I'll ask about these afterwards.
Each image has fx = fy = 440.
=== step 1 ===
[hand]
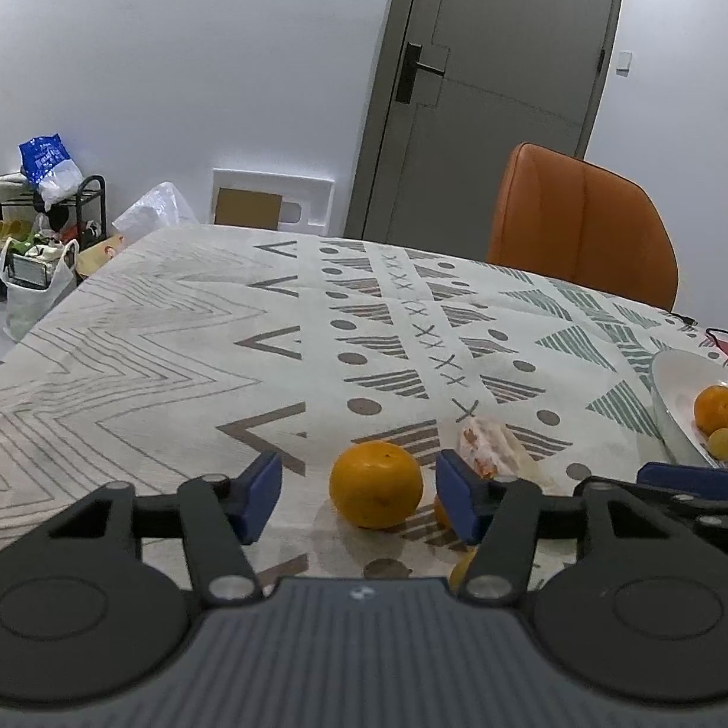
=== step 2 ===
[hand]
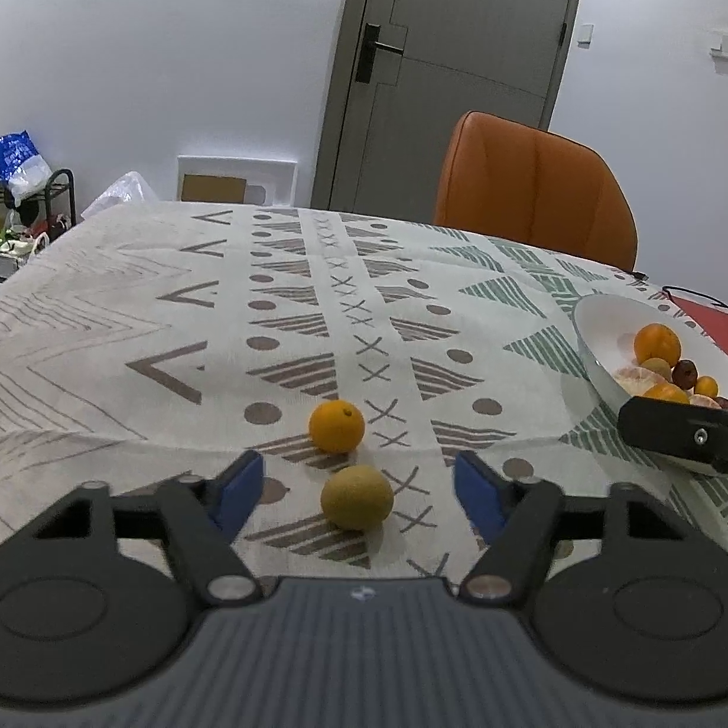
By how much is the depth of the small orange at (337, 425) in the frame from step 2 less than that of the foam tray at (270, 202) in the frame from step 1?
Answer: 1353 millimetres.
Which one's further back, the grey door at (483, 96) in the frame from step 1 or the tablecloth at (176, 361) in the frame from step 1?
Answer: The grey door.
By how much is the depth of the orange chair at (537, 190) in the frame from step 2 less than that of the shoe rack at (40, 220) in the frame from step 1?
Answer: 572 millimetres.
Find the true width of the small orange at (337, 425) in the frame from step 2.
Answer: About 26 millimetres.
